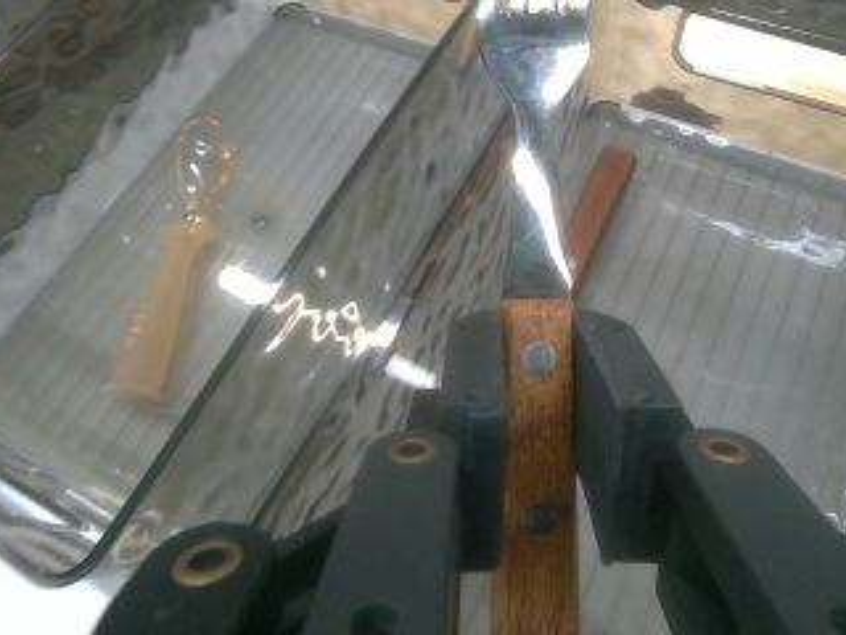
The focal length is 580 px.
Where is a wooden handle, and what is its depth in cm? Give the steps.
Pixel: (141, 366)
Opposite edges: (134, 394), (191, 218)
Size in the image = √((191 − 134)² + (394 − 218)²) = 185 px
Actual size ≈ 7.9 cm
Depth = focal length × actual size ÷ size in the image = 580 × 7.9 ÷ 185 = 24.8 cm
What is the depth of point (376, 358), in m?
0.224
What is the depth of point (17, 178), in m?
0.232
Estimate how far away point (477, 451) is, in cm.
7.2
